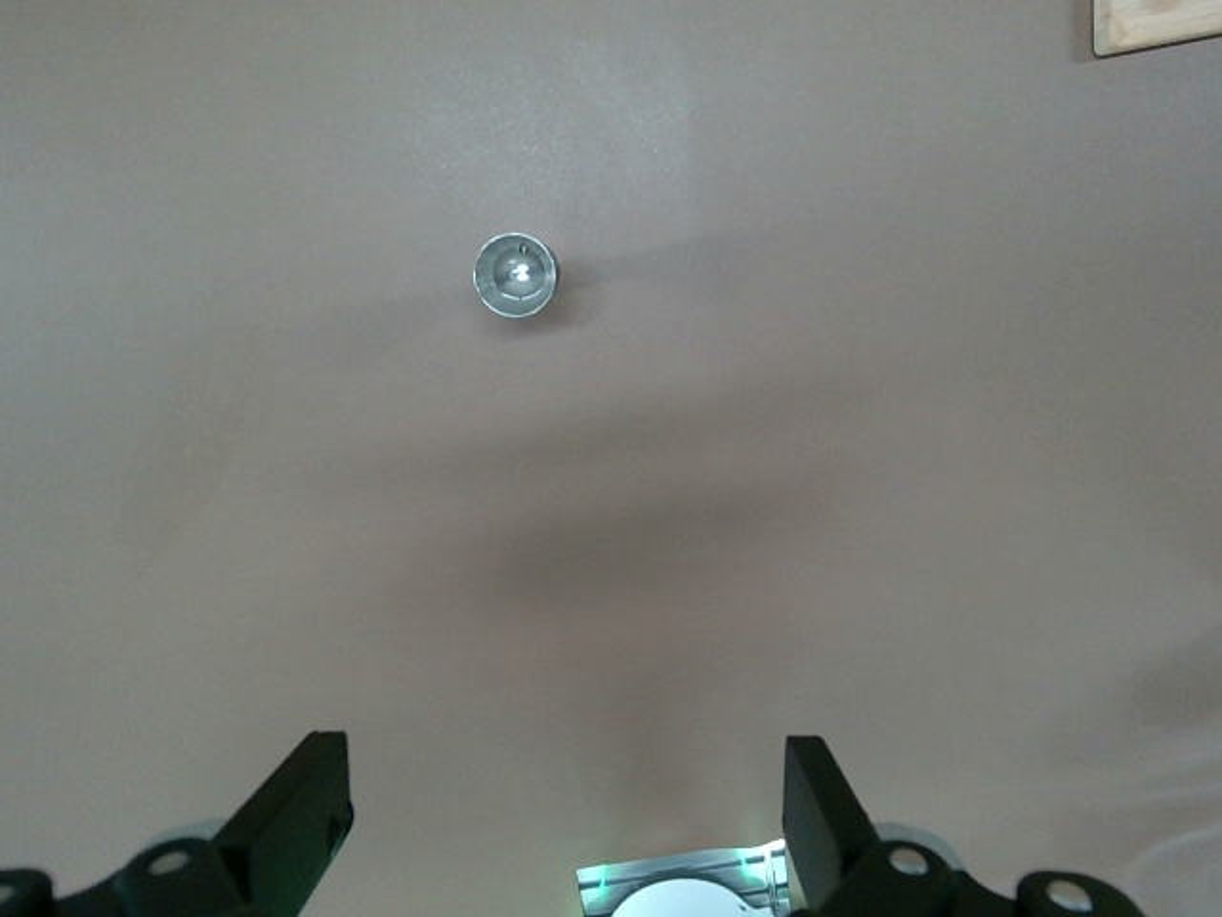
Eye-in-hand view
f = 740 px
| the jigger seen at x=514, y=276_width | 60 mm |
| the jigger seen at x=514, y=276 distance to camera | 529 mm |
